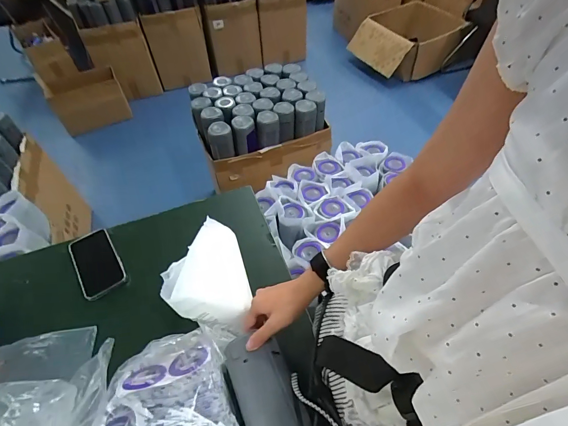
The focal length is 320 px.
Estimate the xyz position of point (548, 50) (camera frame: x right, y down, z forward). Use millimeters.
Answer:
(152, -93, 184)

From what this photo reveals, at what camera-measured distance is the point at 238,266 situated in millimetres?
604

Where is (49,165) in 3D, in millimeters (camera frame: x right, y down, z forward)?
(-985, -198, 1347)

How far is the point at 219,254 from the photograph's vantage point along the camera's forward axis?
0.623 meters

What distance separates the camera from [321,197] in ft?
2.990

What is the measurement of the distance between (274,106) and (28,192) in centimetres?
102.4

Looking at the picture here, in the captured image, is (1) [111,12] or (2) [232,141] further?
(1) [111,12]

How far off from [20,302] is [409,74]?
8.959 feet

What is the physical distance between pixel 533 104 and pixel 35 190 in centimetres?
158.2

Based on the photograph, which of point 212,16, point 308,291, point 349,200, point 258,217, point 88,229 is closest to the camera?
point 308,291

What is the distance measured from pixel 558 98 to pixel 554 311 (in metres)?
0.110

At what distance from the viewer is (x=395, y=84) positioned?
254.9 cm

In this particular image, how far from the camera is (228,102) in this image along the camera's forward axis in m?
1.257

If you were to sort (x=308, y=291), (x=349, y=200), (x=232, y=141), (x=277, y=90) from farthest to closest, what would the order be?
(x=277, y=90)
(x=232, y=141)
(x=349, y=200)
(x=308, y=291)

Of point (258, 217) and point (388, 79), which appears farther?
point (388, 79)

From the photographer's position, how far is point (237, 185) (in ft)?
4.411

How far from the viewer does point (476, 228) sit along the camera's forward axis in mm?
202

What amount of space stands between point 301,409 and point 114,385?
26.4 centimetres

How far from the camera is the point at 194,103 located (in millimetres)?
1248

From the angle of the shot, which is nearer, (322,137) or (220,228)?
(220,228)

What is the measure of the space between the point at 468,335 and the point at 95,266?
697 millimetres

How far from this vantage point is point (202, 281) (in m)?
0.568

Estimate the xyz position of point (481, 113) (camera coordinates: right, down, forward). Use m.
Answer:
(0.163, -0.082, 0.265)
